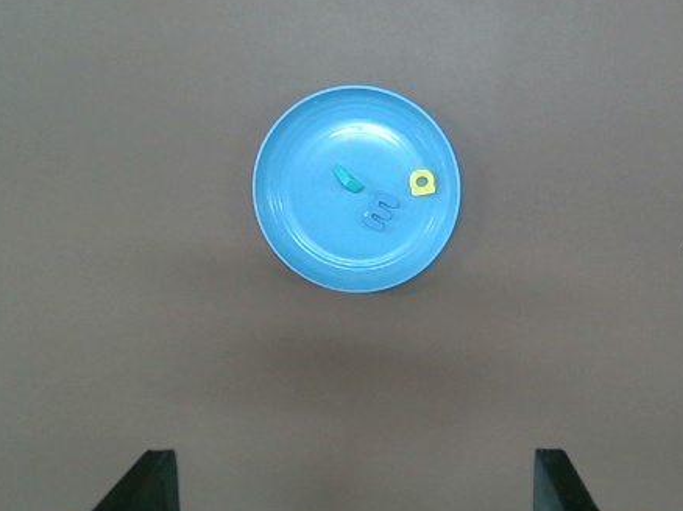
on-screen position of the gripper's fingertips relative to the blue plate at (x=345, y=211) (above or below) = below
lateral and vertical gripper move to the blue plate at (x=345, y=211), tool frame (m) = left by 0.040 / up by 0.047
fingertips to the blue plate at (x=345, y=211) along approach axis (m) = 0.435
